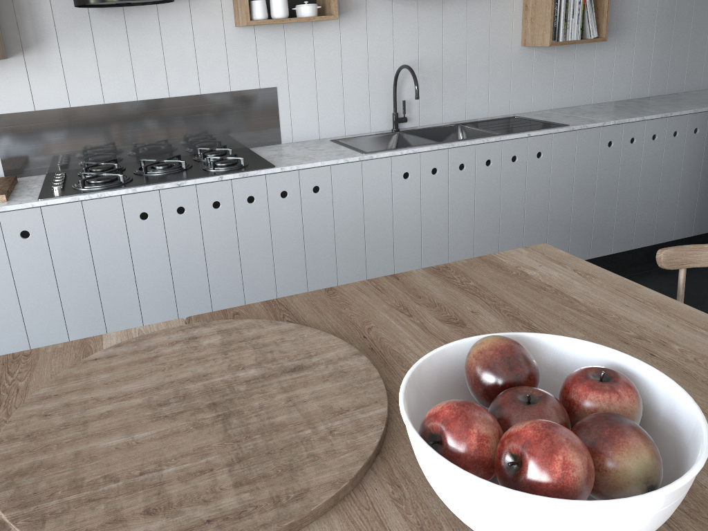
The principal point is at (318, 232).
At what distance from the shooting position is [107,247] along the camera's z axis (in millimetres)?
2536

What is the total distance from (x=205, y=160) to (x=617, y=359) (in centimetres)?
240

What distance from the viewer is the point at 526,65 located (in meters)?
3.63

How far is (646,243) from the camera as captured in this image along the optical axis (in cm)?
358

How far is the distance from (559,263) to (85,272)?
1.88m

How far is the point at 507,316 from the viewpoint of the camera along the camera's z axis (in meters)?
1.22

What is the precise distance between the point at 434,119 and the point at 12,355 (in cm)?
279

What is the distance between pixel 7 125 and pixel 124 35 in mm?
675

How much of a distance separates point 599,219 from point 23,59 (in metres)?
3.05

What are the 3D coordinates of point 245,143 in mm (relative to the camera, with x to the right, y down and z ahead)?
(-386, -466, 3187)

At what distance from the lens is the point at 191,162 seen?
290cm

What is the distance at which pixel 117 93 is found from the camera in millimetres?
2914

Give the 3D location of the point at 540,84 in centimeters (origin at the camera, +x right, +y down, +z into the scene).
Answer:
(134, -90, 370)

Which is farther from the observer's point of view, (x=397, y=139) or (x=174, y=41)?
(x=397, y=139)

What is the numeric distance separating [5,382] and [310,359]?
55 cm

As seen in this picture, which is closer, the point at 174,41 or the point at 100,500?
the point at 100,500

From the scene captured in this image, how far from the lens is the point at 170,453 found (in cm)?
85

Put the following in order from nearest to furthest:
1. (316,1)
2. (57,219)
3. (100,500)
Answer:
(100,500), (57,219), (316,1)

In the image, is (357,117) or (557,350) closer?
(557,350)

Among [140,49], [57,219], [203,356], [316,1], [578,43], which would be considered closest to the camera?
[203,356]

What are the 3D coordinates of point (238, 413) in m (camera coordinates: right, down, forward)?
(-0.12, 0.28, 0.93)

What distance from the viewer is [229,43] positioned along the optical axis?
9.91 ft

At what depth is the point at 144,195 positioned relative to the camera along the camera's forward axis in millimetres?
2528
